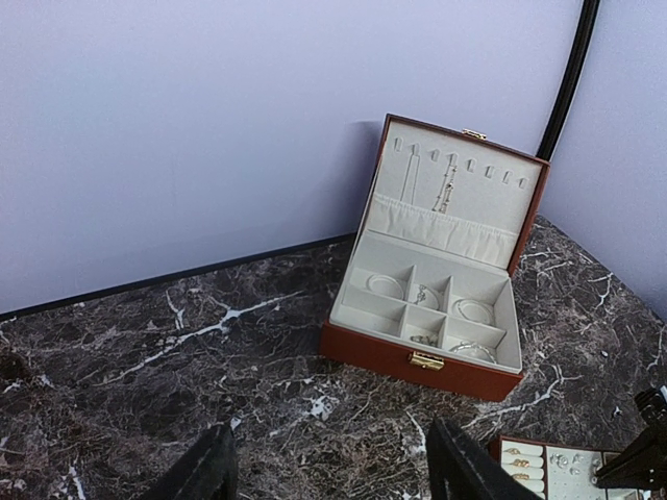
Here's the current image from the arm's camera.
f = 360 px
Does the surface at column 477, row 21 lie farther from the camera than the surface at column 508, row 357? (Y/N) Y
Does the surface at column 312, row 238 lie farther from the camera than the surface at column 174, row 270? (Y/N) Y
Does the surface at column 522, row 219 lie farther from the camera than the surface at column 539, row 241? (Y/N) N
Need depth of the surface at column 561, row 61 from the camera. approximately 61.8 cm
